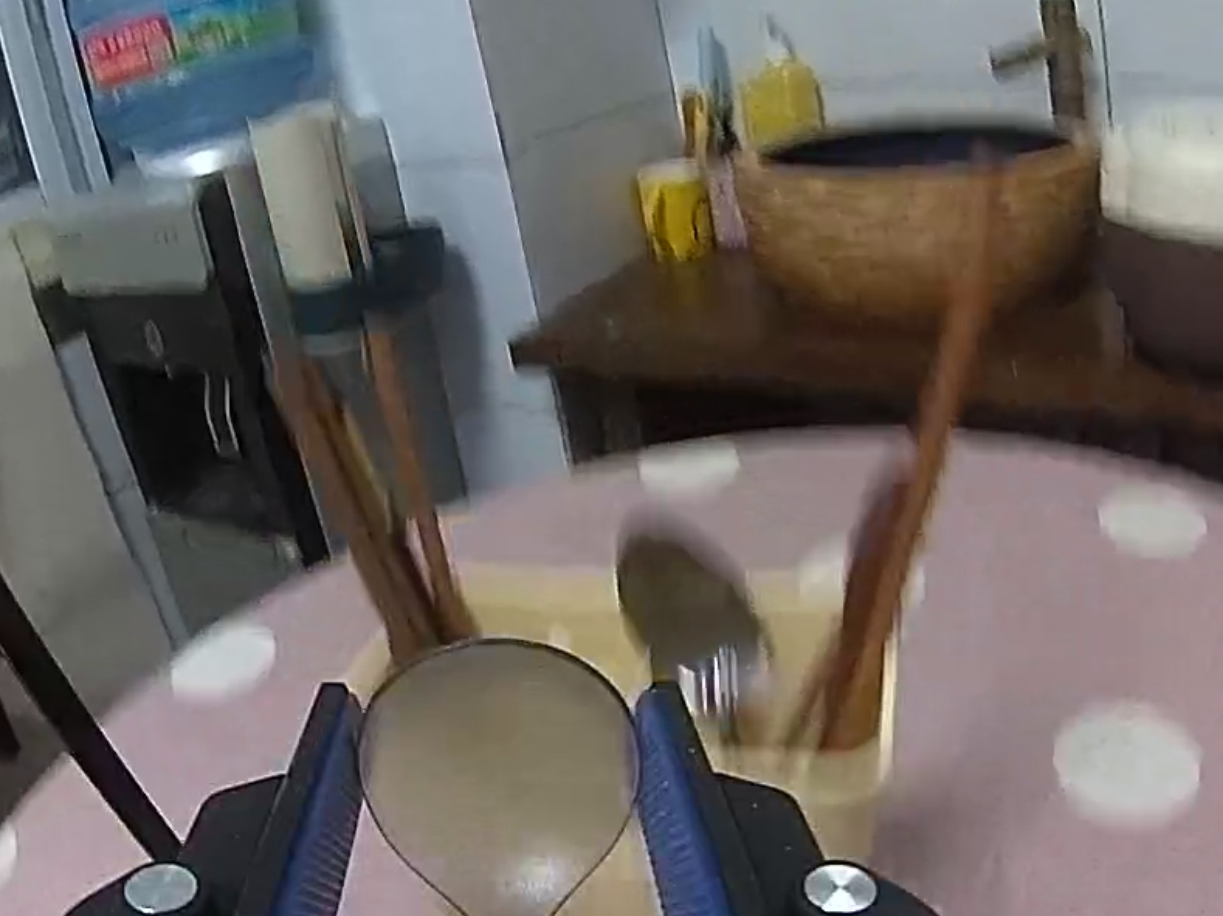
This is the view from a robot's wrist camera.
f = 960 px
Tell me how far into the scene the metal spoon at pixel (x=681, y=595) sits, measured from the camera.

~25.4 cm

